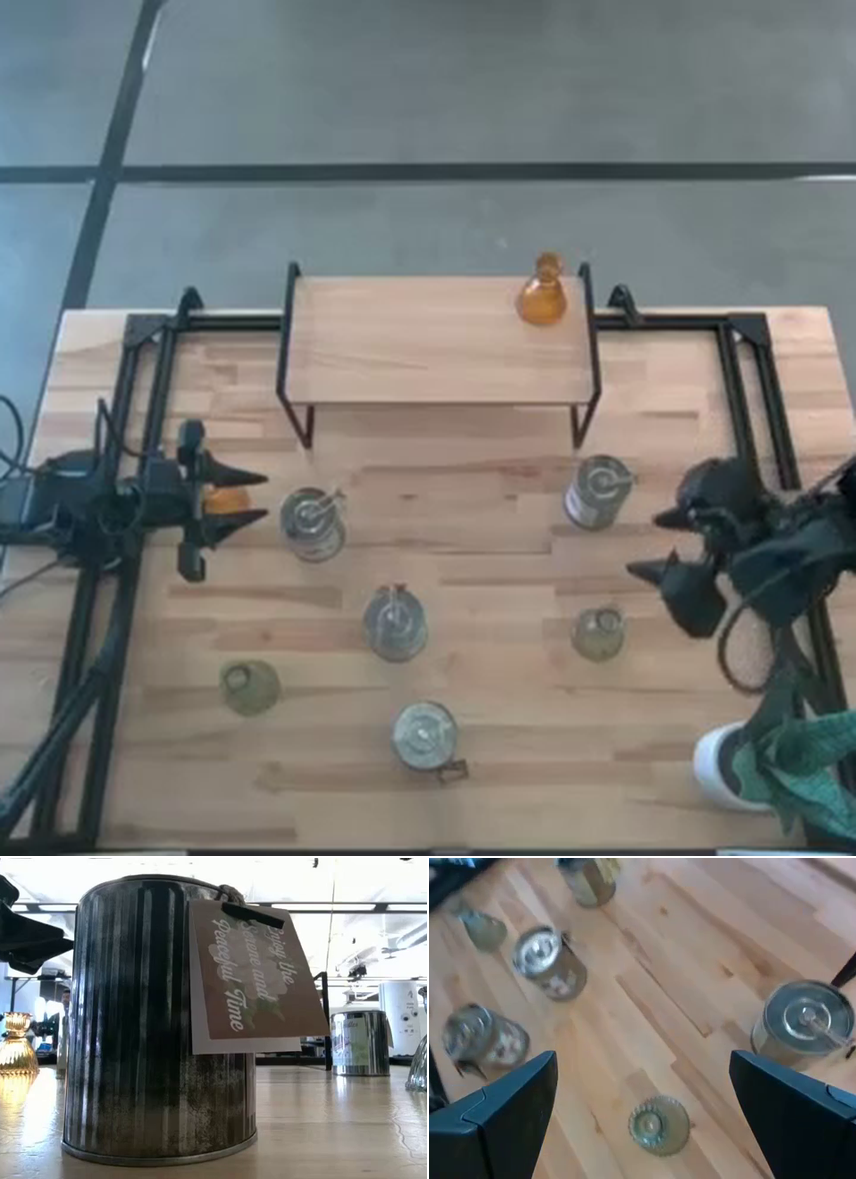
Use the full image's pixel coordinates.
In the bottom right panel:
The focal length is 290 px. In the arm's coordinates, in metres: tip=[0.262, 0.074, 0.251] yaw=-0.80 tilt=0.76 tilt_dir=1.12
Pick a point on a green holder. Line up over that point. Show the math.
Green holder: at (658, 1124)
Going straight down, the gripper lands at: (700, 1105)
Error right in the picture ≈ -0.036 m
Error up in the picture ≈ -0.021 m
Picture right, in the arm's axes = (cos(yaw), sin(yaw)) = (cos(-0.80), sin(-0.80)) = (0.697, -0.717)
Picture up, in the arm's axes = (-sin(yaw), cos(yaw)) = (0.717, 0.697)
Move = error right · picture right + error up · picture up = -0.036 · (0.697, -0.717) + (-0.021) · (0.717, 0.697) = (-0.040, 0.011) m
Target = tip + move = (0.262, 0.074) + (-0.040, 0.011) = (0.222, 0.085) m
Length of the move = √((-0.040)² + 0.011²) = 0.041 m
Lined up before moving (within 0.02 m)? 0.041 ≥ 0.02, so no
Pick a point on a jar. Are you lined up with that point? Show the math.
Jar: at (804, 1023)
Going straight down, the gripper lands at: (700, 1105)
Error right in the picture ≈ 0.105 m
Error up in the picture ≈ 0.067 m
Picture right, in the arm's axes = (cos(yaw), sin(yaw)) = (cos(-0.80), sin(-0.80)) = (0.697, -0.717)
Picture up, in the arm's axes = (-sin(yaw), cos(yaw)) = (0.717, 0.697)
Move = error right · picture right + error up · picture up = 0.105 · (0.697, -0.717) + 0.067 · (0.717, 0.697) = (0.121, -0.029) m
Target = tip + move = (0.262, 0.074) + (0.121, -0.029) = (0.383, 0.045) m
Length of the move = √(0.121² + (-0.029)²) = 0.124 m
Lined up (within 0.02 m)? 0.124 ≥ 0.02, so no
